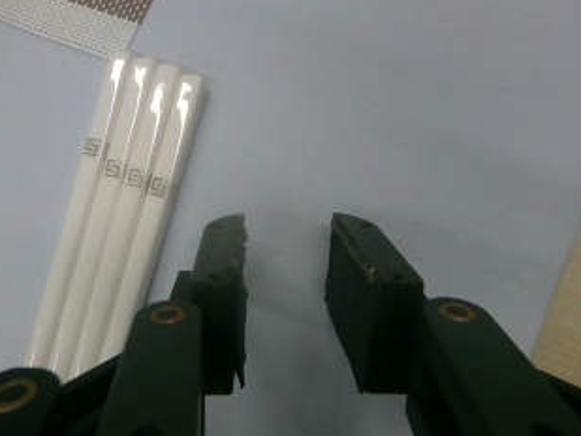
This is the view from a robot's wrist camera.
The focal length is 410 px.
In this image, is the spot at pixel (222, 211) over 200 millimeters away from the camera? No
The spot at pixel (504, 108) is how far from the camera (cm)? ~11.7 centimeters
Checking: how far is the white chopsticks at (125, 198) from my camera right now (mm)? ~108 millimeters
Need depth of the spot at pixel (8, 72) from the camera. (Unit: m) ~0.123 meters
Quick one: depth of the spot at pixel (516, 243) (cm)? ~11.1 centimeters
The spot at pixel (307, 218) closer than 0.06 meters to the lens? No
